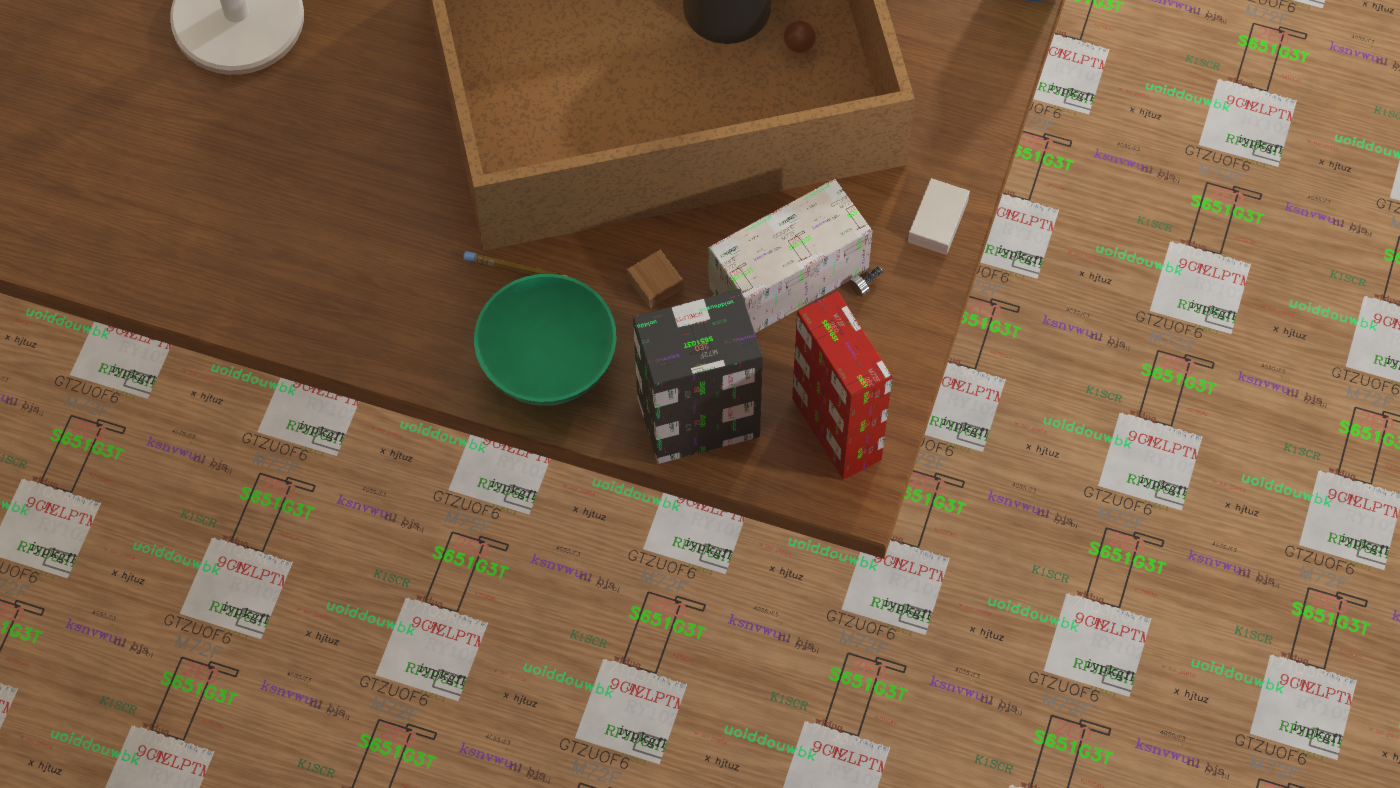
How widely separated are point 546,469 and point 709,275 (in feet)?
2.89

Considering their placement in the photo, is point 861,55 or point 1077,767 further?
point 1077,767

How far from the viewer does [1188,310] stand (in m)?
3.59

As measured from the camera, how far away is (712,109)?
2766mm

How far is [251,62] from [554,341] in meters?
0.41

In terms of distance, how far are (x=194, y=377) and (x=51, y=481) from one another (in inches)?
8.25

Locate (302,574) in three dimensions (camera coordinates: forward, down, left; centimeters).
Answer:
(345.0, 21.0, 46.4)

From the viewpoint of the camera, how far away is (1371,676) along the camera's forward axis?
3.39 m

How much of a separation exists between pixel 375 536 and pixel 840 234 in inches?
40.62

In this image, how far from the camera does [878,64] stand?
2723 mm

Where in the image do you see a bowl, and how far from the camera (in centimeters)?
[545, 339], 266.6 centimeters

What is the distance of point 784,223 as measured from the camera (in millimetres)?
2630

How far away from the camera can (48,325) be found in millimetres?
3588

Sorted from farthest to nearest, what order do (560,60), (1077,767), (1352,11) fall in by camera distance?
1. (1352,11)
2. (1077,767)
3. (560,60)

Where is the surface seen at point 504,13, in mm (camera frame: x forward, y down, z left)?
(2812, -362, 186)

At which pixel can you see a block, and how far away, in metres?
(655, 279), 2.673 metres

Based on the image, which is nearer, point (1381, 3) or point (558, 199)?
point (558, 199)

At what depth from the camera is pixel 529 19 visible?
110.58 inches

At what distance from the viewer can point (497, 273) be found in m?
2.70
